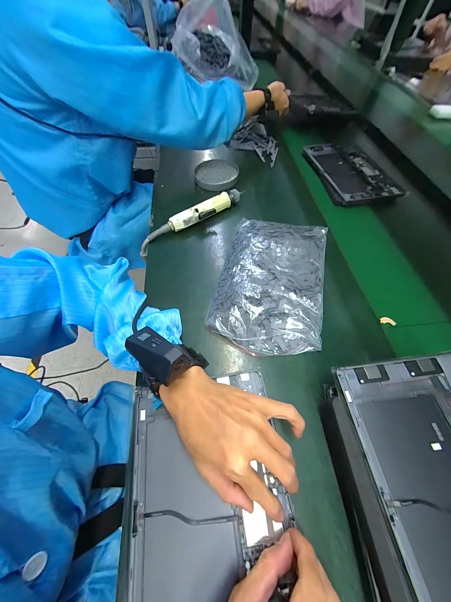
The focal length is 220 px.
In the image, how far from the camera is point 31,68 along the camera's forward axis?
14.13 inches

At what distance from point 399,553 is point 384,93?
181.6cm

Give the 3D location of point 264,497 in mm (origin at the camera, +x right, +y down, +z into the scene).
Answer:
(38, 189, 209)

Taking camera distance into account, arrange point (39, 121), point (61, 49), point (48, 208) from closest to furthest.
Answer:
point (61, 49)
point (39, 121)
point (48, 208)

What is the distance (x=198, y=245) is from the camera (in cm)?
46.9

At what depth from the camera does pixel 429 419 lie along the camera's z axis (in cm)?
24.1

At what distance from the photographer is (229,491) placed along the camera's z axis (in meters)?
0.217

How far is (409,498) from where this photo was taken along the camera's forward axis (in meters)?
0.209

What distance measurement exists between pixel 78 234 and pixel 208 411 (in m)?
0.666

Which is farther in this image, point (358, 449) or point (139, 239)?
point (139, 239)

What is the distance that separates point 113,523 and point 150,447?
197mm

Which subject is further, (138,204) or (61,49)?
(138,204)

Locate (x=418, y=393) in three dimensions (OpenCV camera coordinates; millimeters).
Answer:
(225, 108, 252)

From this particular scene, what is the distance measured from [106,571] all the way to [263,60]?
1.822 meters

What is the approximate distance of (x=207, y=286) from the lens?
1.295 feet

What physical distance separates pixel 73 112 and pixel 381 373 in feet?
2.230

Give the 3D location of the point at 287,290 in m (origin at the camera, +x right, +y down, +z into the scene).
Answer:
(0.104, -0.017, 0.365)

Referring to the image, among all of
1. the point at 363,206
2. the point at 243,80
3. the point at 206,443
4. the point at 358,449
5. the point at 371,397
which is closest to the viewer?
the point at 206,443

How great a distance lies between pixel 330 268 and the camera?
0.411 metres

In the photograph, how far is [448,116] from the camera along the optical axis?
0.786m

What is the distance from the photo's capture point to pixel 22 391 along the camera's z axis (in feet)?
0.677

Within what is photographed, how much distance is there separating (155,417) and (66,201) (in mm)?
594

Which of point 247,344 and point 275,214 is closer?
point 247,344
